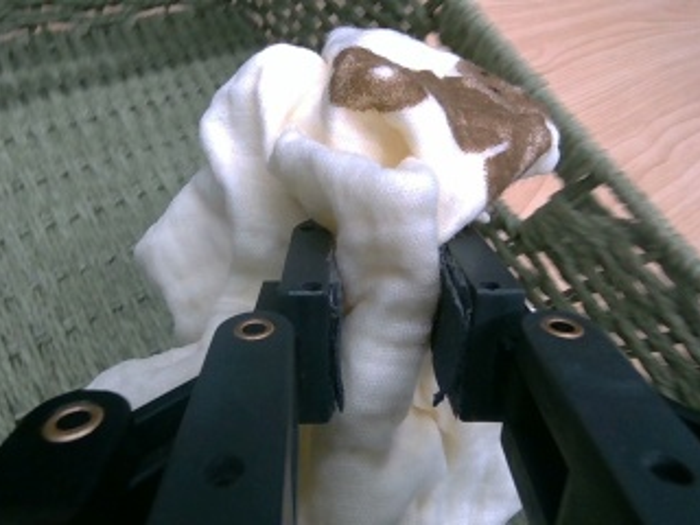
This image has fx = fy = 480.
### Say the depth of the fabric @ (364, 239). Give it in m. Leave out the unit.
0.093

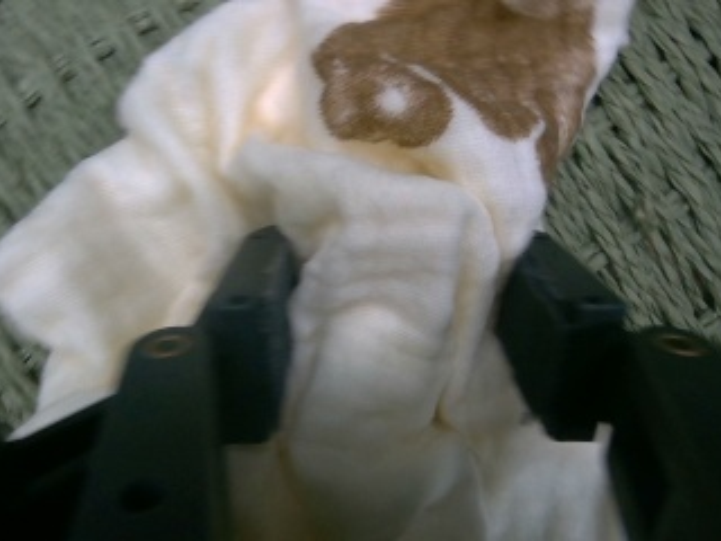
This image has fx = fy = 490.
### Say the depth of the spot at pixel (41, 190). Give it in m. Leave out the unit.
0.106

